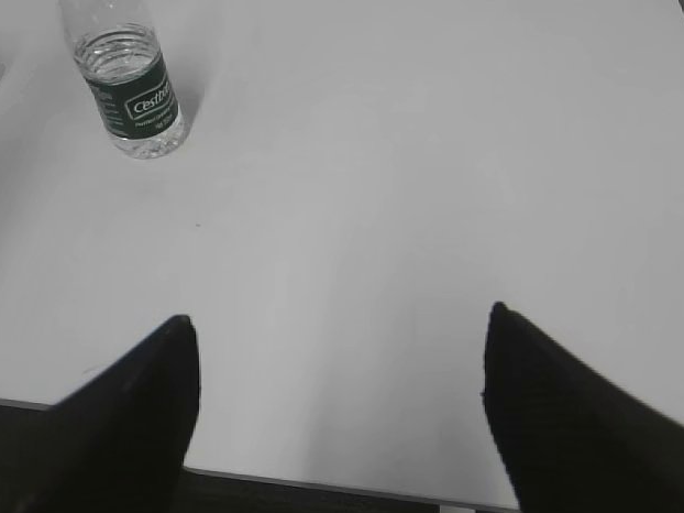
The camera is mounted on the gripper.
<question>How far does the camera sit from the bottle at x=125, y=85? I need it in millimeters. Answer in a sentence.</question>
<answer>I'd estimate 364 mm.</answer>
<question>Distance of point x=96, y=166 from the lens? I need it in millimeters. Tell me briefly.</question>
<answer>Estimated at 422 mm.</answer>
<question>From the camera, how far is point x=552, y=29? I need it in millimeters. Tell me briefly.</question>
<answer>521 mm, roughly.</answer>
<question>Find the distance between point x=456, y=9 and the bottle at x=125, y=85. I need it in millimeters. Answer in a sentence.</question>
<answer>That's roughly 341 mm.</answer>
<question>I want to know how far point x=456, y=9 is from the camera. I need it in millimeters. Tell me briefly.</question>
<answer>Around 538 mm.</answer>
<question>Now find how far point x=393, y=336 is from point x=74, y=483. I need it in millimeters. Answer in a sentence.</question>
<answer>My estimate is 288 mm.</answer>
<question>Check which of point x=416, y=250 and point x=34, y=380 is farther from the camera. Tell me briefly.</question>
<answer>Point x=416, y=250, by depth.</answer>
